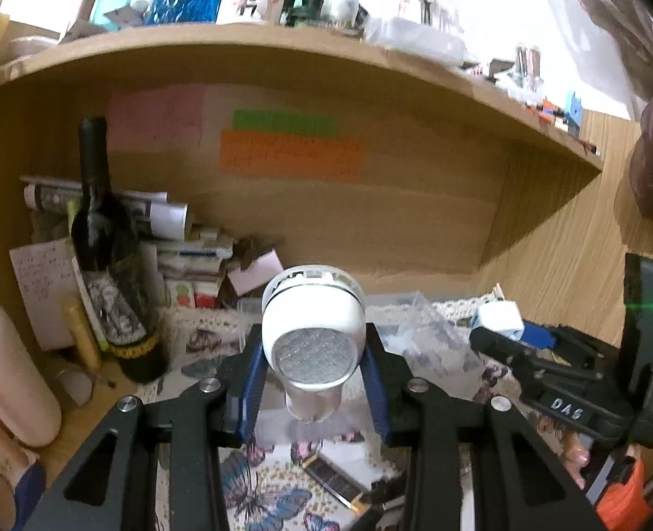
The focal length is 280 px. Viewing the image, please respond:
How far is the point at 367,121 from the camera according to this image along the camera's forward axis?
37.1 cm

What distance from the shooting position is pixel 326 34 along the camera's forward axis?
0.136m

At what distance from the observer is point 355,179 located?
0.414 m

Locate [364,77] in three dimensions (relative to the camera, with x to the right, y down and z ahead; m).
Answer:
(0.034, -0.160, 0.202)

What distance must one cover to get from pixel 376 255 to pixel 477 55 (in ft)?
1.420

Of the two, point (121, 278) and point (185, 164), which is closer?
point (121, 278)

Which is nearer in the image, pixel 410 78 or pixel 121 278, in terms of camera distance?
pixel 410 78

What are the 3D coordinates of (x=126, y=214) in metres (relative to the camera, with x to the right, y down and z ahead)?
(-0.188, -0.048, 0.216)

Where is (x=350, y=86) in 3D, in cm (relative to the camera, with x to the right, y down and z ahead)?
(2.8, -19.2, 26.0)

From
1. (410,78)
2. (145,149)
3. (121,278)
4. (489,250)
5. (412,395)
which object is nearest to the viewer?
(412,395)

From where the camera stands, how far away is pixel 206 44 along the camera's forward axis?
12.7cm

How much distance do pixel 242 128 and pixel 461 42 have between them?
0.293 metres

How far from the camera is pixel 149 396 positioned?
24.8 cm

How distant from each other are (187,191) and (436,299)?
17.99 inches

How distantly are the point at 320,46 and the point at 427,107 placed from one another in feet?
0.739

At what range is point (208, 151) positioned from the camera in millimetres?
341

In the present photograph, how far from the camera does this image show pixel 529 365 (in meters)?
0.132

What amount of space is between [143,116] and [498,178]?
617mm

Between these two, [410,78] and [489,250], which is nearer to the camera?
[410,78]

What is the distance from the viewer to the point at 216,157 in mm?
349

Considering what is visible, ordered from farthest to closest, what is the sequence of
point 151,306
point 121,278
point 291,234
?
point 291,234
point 151,306
point 121,278

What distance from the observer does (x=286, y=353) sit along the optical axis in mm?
96

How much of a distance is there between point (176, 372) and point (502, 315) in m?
0.334
